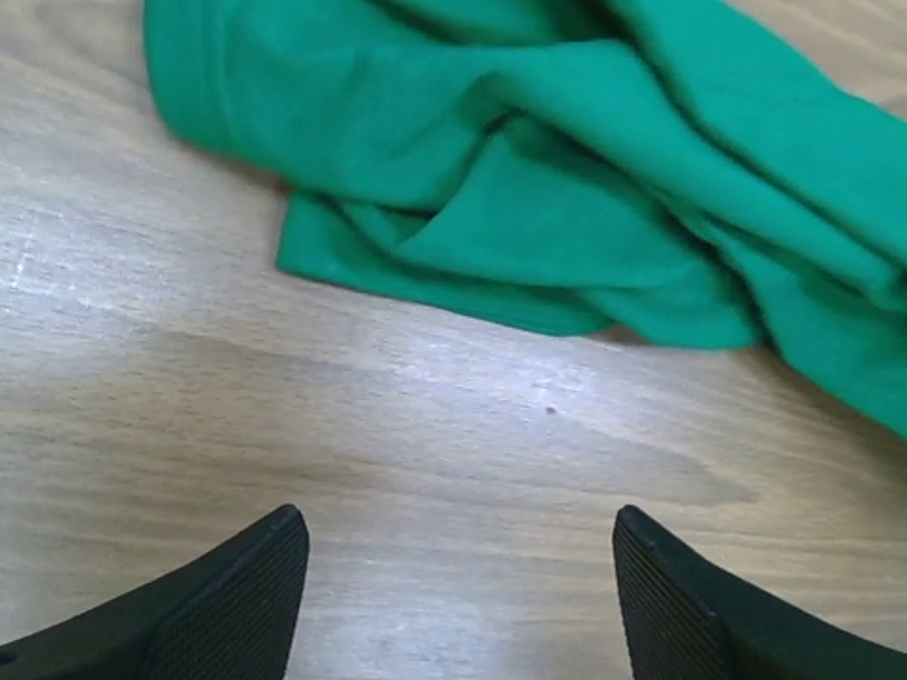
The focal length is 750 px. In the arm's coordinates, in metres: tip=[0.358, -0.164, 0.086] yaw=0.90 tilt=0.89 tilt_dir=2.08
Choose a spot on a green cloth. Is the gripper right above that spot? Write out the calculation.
Green cloth: pixel (540, 147)
Going straight down, the gripper lands at: (361, 481)
Gap right in the image ≈ 0.046 m
Gap up in the image ≈ 0.093 m
Image right, in the arm's axes = (cos(yaw), sin(yaw)) = (cos(0.90), sin(0.90)) = (0.622, 0.783)
Image up, in the arm's axes = (-sin(yaw), cos(yaw)) = (-0.783, 0.622)
Move = gap right × image right + gap up × image up = 0.046 × (0.622, 0.783) + 0.093 × (-0.783, 0.622) = (-0.044, 0.094) m
Target = tip + move = (0.358, -0.164) + (-0.044, 0.094) = (0.314, -0.070) m
Distance to move = √((-0.044)² + 0.094²) = 0.104 m
Lined up (within 0.02 m)? 0.104 ≥ 0.02, so no
